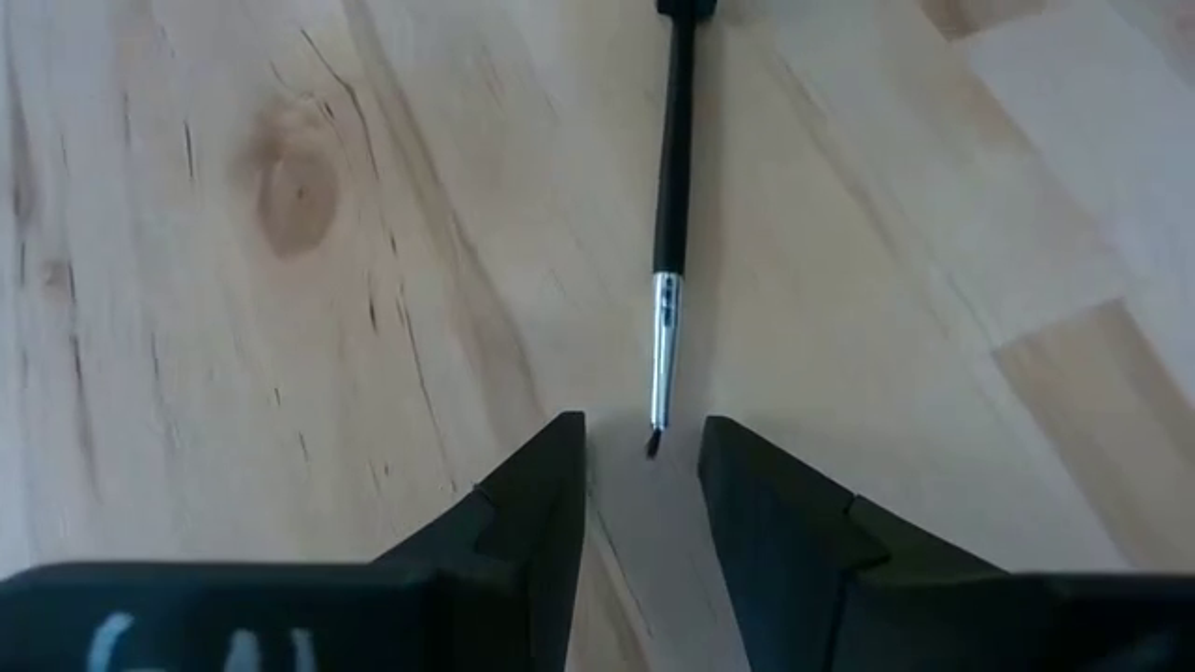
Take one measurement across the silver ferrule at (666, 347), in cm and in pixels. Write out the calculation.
True span ≈ 3.0 cm
Opposite edges: (664, 428), (668, 273)
Span in the image = sqrt((668 - 664)^2 + (428 - 273)^2) = 155 px
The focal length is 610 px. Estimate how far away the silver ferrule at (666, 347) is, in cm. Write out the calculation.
Depth = focal length * true span / span in the image = 610 * 3.0 / 155 = 11.8 cm
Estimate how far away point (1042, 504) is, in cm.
10.5
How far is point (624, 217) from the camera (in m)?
0.125
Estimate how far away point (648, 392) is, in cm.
11.3
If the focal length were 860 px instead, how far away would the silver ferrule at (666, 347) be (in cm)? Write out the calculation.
Depth = focal length * true span / span in the image = 860 * 3.0 / 155 = 16.6 cm
